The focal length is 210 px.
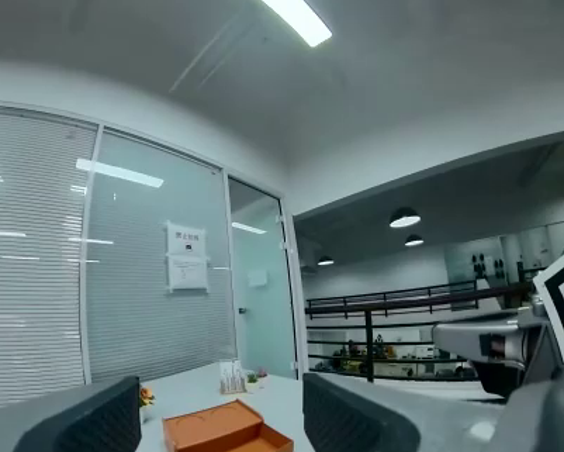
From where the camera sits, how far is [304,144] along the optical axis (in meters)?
2.791

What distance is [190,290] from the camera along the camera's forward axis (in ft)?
4.180

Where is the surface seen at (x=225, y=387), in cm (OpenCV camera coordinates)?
(-19.3, 63.6, 66.3)

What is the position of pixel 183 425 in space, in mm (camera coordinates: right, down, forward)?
(-212, 482, 331)

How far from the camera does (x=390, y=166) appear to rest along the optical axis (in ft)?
7.069

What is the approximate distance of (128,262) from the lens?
3.257 feet

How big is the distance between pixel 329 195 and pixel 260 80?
1533mm

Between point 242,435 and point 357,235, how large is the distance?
613.8 centimetres

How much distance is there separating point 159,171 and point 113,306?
0.990m

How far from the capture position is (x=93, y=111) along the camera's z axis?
41.53 inches

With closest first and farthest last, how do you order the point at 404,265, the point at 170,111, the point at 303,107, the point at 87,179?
the point at 87,179, the point at 170,111, the point at 303,107, the point at 404,265

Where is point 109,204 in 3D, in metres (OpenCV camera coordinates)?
(-0.988, -0.175, 0.996)

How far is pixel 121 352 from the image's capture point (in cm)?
77.6

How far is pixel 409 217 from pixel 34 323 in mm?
4286

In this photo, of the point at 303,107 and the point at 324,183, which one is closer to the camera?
the point at 324,183

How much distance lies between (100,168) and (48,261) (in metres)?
0.653

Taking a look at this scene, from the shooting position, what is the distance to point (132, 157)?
122.6 cm

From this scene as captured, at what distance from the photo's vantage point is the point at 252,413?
1.391 feet

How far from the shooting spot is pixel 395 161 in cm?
212.9

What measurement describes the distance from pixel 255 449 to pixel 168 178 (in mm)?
1604

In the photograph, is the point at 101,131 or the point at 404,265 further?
the point at 404,265

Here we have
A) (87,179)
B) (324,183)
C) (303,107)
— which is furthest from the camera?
(303,107)
